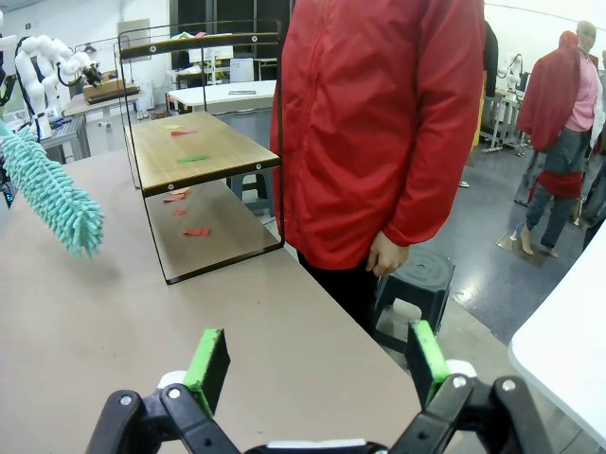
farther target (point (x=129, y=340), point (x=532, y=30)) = Point (x=532, y=30)
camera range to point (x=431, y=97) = 17.9 in
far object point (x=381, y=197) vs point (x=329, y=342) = Point (x=381, y=197)
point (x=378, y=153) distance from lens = 20.7 in
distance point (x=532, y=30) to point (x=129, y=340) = 261.9 in
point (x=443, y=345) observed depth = 56.4 in
